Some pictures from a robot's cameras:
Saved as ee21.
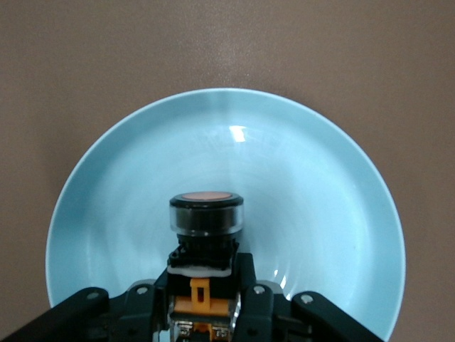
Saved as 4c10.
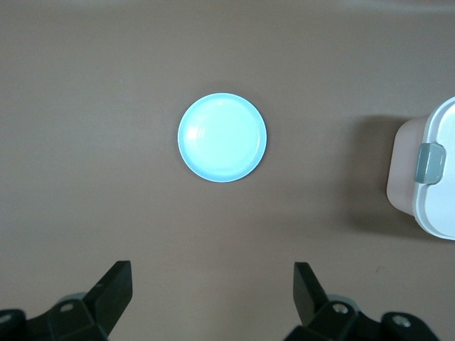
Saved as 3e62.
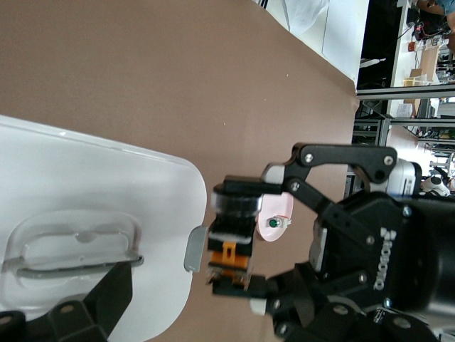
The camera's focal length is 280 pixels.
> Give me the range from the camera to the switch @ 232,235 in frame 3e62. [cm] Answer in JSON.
{"result_cm": 15.9}
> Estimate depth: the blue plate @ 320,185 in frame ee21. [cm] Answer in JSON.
{"result_cm": 15.3}
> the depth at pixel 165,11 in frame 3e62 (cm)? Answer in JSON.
{"result_cm": 47.0}
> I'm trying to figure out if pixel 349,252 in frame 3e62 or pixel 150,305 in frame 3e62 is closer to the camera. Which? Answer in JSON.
{"result": "pixel 349,252 in frame 3e62"}
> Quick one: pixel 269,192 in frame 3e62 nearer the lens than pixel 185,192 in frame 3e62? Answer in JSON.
{"result": true}
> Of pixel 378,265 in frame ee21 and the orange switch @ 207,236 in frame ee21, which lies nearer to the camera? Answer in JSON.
{"result": "orange switch @ 207,236 in frame ee21"}
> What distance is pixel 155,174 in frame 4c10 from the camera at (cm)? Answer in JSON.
{"result_cm": 60.3}
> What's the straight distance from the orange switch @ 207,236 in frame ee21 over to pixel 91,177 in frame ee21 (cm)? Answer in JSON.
{"result_cm": 7.2}
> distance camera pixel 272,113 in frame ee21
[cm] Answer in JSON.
{"result_cm": 14.4}
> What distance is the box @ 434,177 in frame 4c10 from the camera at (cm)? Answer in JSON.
{"result_cm": 43.7}
